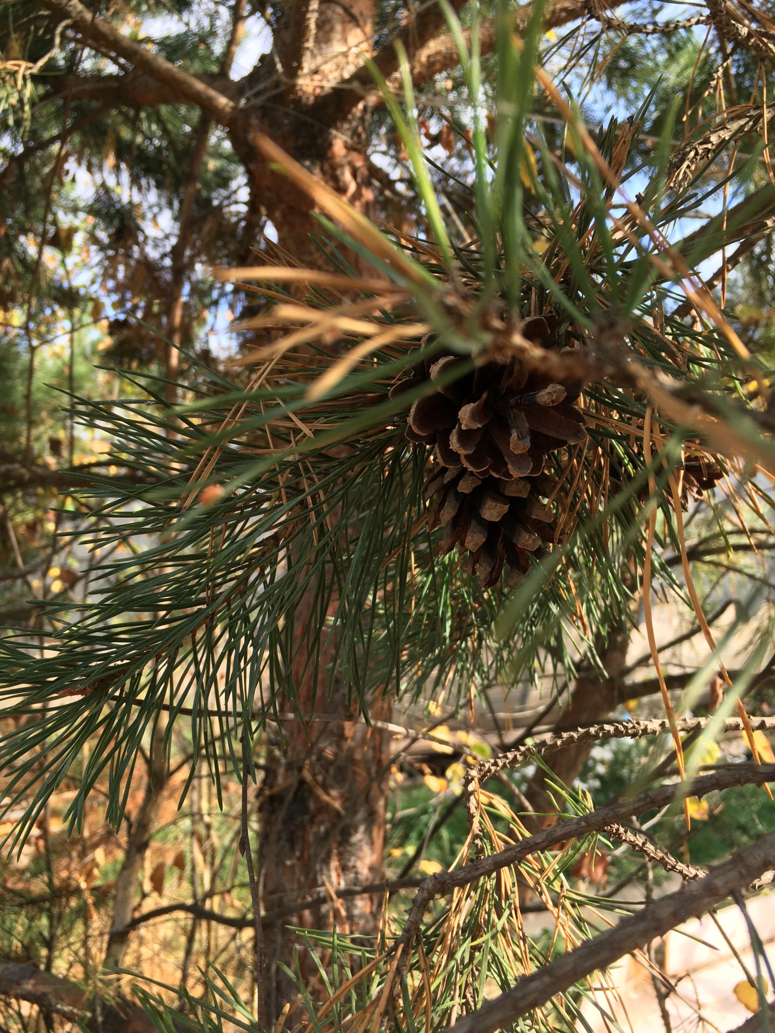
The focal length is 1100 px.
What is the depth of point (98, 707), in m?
0.518
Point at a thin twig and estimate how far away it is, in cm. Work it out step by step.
Pixel: (653, 852)
Edges: (608, 827), (700, 878)
Size in pixels = sqrt((700 - 608)**2 + (878 - 827)**2) = 105 px
Real size ~ 4.9 cm
Distance from the camera = focal length * real size / size in pixels = 1100 * 4.9 / 105 = 51.3 cm
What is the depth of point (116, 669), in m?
0.523
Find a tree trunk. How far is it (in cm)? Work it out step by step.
Pixel: (318, 823)
Edges: (294, 1025), (306, 616)
Size in pixels = sqrt((306 - 294)**2 + (1025 - 616)**2) = 409 px
Real size ~ 37.9 cm
Distance from the camera = focal length * real size / size in pixels = 1100 * 37.9 / 409 = 101.9 cm
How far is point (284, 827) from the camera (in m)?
1.029
